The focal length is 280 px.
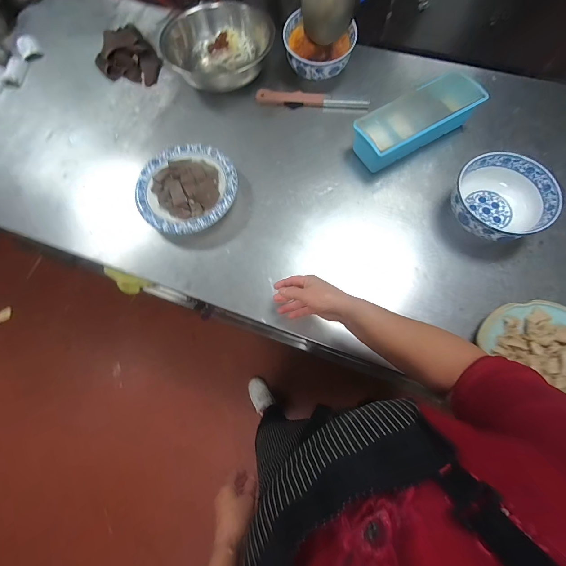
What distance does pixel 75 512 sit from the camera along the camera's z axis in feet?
3.527

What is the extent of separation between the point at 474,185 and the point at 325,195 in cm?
30.8

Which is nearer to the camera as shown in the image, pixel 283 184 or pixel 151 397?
pixel 283 184

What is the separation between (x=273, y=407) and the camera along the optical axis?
1.088 metres

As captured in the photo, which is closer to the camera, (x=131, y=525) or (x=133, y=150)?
(x=133, y=150)

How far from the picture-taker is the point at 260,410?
1136mm

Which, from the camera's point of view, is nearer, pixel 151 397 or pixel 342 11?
pixel 342 11

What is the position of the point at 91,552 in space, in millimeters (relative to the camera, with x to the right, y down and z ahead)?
(-705, 984, 1052)

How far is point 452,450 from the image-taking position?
22.4cm

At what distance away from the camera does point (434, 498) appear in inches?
7.98

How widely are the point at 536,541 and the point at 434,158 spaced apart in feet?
2.155

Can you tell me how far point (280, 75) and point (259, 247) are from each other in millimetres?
530

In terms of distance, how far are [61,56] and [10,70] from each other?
5.30 inches

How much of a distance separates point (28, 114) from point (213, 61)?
50.1cm

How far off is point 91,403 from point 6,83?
1160mm

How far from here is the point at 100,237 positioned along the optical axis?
604 millimetres

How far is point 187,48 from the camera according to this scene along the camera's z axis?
0.681 m

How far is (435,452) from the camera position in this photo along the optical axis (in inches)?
9.01

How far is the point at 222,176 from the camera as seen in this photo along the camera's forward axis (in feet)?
1.964

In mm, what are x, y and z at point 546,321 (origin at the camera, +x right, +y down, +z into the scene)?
(449, 64, 474)

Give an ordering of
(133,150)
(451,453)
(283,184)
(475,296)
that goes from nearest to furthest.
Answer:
(451,453), (475,296), (283,184), (133,150)

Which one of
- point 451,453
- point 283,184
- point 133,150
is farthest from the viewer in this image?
point 133,150

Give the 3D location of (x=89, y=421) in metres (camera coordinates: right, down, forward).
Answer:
(-0.813, 0.579, 1.188)
